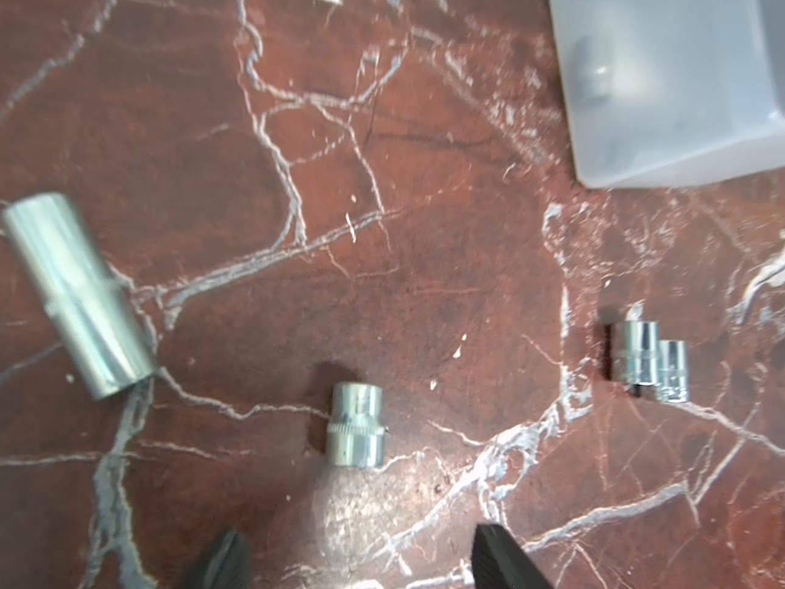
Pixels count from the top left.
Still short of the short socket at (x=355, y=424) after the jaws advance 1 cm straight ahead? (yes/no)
yes
